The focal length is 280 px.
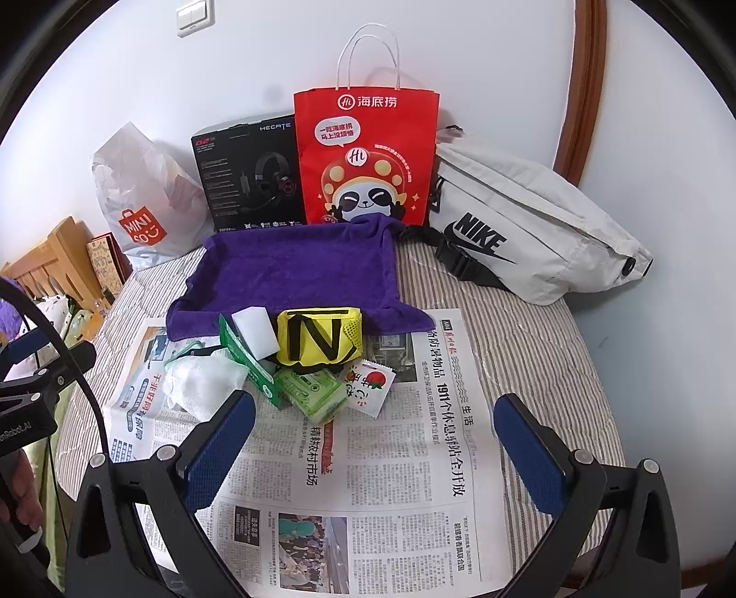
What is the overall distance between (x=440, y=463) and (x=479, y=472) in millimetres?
45

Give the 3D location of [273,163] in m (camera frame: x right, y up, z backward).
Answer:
(-0.181, 0.268, -0.433)

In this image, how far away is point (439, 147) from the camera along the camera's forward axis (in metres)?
0.401

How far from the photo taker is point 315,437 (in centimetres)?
28.4

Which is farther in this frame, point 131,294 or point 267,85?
point 131,294

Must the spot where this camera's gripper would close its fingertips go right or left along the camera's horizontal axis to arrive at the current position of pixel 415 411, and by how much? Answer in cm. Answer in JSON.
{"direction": "right", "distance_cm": 4.6}

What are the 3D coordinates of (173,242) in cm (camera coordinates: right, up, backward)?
(-41.6, 14.6, -46.6)

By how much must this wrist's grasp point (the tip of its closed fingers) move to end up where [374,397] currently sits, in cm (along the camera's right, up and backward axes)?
(-0.1, -6.0, -18.3)

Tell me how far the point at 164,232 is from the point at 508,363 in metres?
0.646

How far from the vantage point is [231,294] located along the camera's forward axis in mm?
423

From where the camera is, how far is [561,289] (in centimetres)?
39.4

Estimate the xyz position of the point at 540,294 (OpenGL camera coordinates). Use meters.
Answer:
(0.270, 0.029, -0.400)

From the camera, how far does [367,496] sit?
23.6 centimetres

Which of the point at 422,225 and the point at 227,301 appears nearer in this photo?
the point at 227,301

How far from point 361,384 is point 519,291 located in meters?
0.295

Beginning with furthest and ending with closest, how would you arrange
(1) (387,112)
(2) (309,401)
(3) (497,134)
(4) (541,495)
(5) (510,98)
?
(3) (497,134), (5) (510,98), (1) (387,112), (2) (309,401), (4) (541,495)

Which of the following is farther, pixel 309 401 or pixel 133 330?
pixel 133 330

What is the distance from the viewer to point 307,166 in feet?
1.439

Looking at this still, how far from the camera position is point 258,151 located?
41.2 cm

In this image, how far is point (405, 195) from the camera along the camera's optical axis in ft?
1.549

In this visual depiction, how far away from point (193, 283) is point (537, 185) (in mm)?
553

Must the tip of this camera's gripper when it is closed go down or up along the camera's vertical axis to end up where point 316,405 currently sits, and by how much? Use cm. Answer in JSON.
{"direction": "down", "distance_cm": 6.1}

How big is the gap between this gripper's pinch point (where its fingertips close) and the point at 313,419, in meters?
0.184

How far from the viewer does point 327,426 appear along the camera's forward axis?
0.962 feet

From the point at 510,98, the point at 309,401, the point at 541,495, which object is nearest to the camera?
the point at 541,495

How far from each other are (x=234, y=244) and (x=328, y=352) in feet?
1.068

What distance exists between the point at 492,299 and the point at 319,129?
39.7 cm
